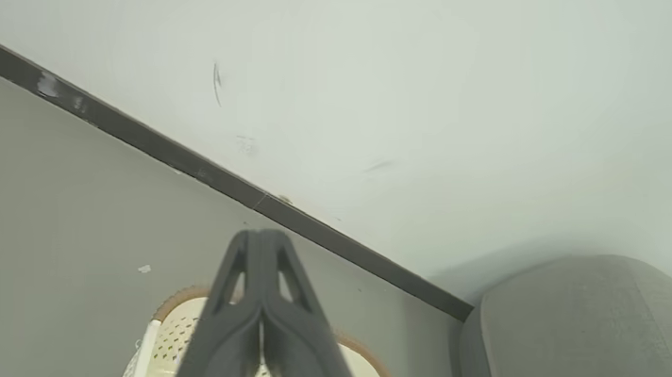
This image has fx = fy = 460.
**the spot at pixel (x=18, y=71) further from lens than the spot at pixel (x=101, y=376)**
Yes

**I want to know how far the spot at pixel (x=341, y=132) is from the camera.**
0.617 metres

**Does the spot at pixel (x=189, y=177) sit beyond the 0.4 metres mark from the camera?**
Yes

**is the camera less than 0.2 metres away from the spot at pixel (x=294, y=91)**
No

